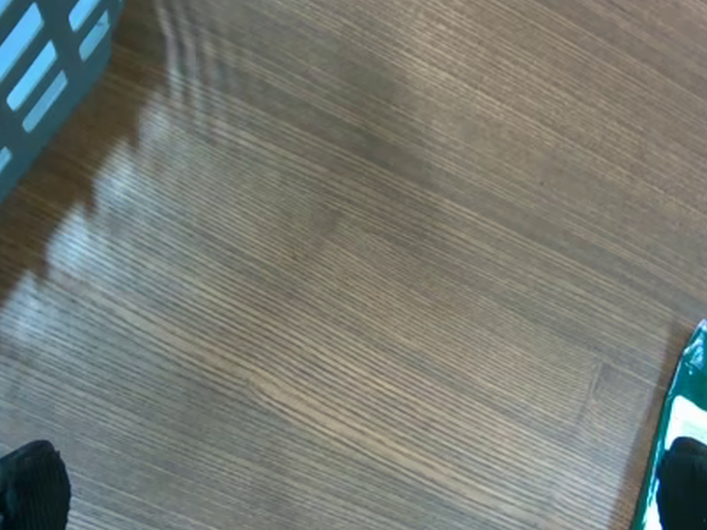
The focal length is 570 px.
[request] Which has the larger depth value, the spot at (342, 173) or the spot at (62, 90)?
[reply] the spot at (342, 173)
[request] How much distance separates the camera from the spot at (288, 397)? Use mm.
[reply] 271 millimeters
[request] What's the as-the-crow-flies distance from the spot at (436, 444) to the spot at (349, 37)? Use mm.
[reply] 218 millimeters
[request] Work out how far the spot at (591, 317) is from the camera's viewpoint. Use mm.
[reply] 312 millimeters
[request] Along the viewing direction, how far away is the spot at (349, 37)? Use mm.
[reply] 310 millimeters
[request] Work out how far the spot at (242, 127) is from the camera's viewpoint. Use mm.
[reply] 289 millimeters
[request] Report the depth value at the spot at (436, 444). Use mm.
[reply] 281 millimeters
